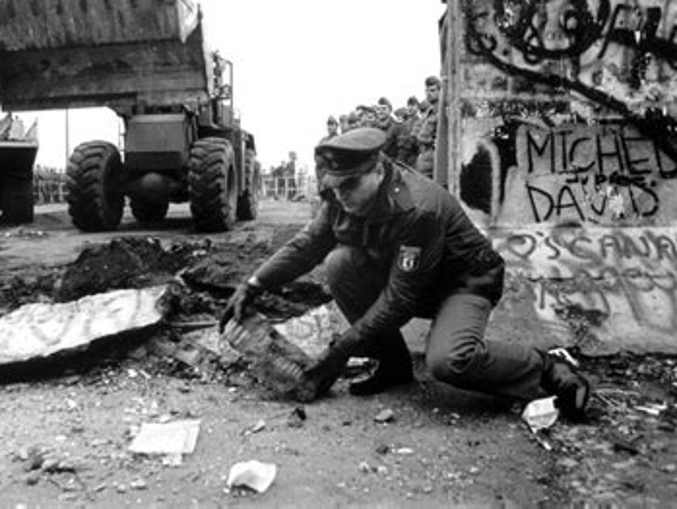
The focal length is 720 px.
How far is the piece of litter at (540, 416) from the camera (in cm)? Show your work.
Edge pixels: (523, 420), (558, 409)
Actual size ≈ 13.9 cm
Apparent size = sqrt((558 - 523)^2 + (420 - 409)^2) = 37 px
Depth = focal length * actual size / apparent size = 720 * 13.9 / 37 = 270.5 cm
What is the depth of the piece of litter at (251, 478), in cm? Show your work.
Edge pixels: (228, 472), (275, 479)
Actual size ≈ 14.9 cm
Apparent size = sqrt((275 - 228)^2 + (479 - 472)^2) = 48 px
Depth = focal length * actual size / apparent size = 720 * 14.9 / 48 = 223.5 cm
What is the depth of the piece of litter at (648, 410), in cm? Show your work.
Edge pixels: (635, 408), (666, 408)
Actual size ≈ 12.3 cm
Apparent size = 666 - 635 = 31 px
Depth = focal length * actual size / apparent size = 720 * 12.3 / 31 = 285.7 cm
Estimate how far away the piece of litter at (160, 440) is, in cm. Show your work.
Edge pixels: (131, 440), (198, 438)
Actual size ≈ 24.3 cm
Apparent size = sqrt((198 - 131)^2 + (440 - 438)^2) = 67 px
Depth = focal length * actual size / apparent size = 720 * 24.3 / 67 = 261.1 cm
